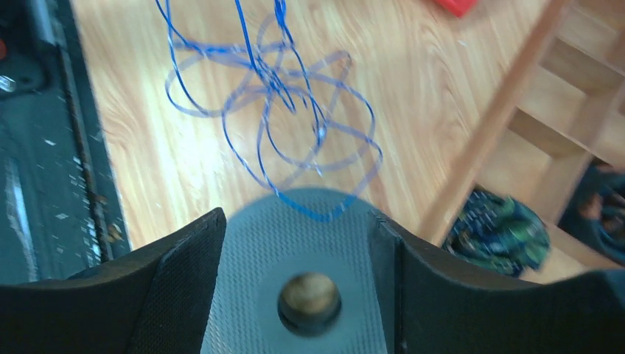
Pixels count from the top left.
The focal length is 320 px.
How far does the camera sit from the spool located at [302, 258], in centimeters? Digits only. 26.8
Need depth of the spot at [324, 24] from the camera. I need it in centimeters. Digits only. 35.6
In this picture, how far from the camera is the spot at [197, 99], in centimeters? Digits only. 34.5
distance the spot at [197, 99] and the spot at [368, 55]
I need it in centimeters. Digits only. 19.5
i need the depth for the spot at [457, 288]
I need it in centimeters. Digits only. 6.0
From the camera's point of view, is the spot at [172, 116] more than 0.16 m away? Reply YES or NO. YES
